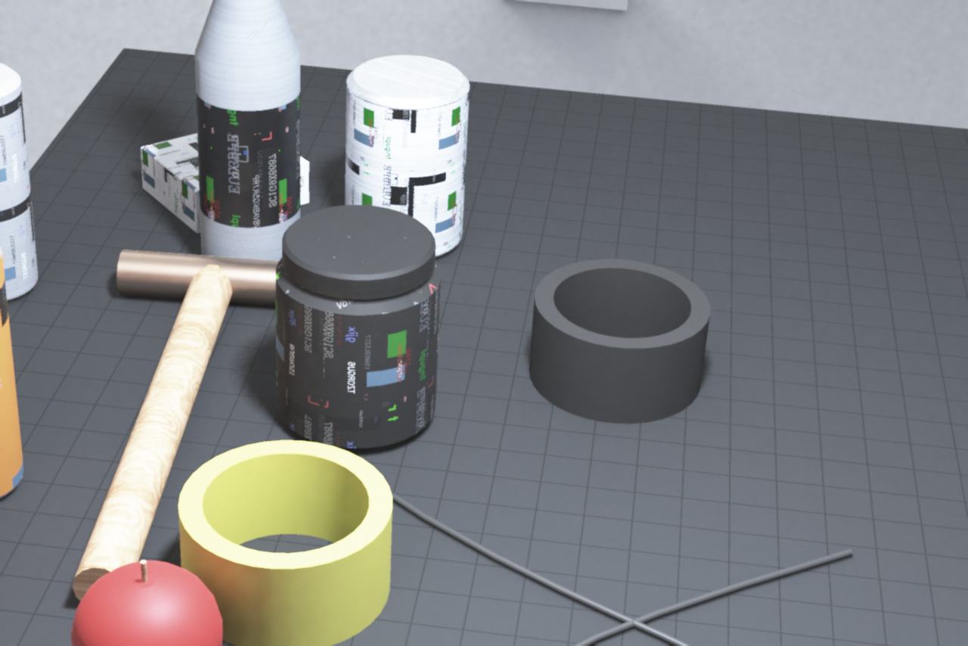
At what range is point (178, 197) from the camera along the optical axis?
114.5 cm

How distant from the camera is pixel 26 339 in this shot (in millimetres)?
1023

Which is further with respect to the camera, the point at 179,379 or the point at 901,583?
the point at 179,379

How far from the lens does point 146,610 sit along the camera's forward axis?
0.746 m

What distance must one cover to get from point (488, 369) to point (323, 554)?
248mm

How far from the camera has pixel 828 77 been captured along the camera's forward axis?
139.11 inches

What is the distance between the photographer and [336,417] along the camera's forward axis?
929mm

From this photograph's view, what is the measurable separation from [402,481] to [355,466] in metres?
0.076

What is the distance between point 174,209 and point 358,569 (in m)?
0.420

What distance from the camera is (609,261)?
103.6 cm

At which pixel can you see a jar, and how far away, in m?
(357, 327), 0.900 m

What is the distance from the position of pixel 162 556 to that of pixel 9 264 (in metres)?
0.258

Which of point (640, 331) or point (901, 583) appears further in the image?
point (640, 331)

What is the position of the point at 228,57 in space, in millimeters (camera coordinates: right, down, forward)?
(-143, -148, 1014)

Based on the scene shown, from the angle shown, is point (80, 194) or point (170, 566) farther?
point (80, 194)

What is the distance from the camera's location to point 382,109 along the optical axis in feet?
3.495

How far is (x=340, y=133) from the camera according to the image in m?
1.275

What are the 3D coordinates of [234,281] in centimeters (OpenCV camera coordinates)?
(-14.5, -2.4, 105.2)
